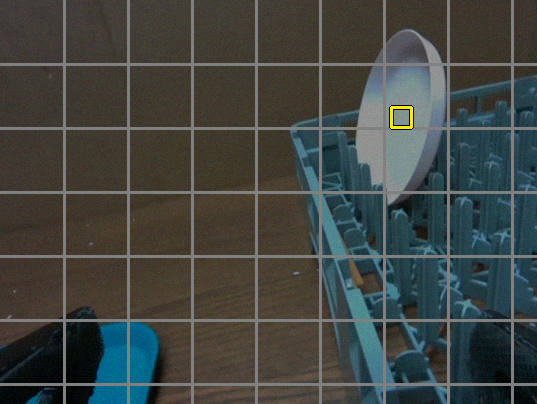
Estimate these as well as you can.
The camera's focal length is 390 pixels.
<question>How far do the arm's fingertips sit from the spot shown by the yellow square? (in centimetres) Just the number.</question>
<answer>37.9</answer>
